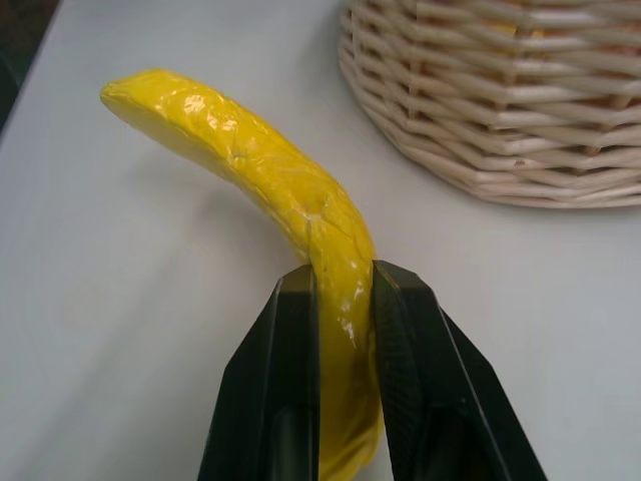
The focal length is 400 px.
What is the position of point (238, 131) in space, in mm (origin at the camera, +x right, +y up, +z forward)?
(-21, 30, 109)

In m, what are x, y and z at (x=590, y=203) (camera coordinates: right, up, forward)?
(0.102, 0.013, 0.145)

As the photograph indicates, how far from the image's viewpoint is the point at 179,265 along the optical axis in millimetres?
160

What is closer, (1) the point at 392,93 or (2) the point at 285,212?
(2) the point at 285,212

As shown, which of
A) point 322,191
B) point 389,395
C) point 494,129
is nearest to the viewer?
point 389,395

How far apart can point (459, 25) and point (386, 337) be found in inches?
4.01

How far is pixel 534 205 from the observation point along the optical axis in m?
0.149

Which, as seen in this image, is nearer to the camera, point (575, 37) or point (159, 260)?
point (575, 37)

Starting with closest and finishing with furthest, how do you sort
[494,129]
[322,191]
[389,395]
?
[389,395]
[322,191]
[494,129]

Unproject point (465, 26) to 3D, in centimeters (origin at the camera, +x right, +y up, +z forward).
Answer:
(4.6, 6.6, 12.1)

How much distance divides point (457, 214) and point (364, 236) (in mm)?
84

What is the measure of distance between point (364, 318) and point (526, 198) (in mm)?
100

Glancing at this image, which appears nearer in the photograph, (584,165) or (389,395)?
(389,395)

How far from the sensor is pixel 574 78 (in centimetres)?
11.2

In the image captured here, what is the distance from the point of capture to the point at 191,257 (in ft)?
0.529

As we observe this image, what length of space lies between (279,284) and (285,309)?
0.40 inches

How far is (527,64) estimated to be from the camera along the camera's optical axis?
11.5 centimetres

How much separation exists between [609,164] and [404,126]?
0.073 metres

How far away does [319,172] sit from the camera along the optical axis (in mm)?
104

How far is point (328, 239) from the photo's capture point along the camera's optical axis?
0.303 feet

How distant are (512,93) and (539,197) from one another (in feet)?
0.149

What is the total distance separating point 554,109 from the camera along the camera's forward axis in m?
0.121

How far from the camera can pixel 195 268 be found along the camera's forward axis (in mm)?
159
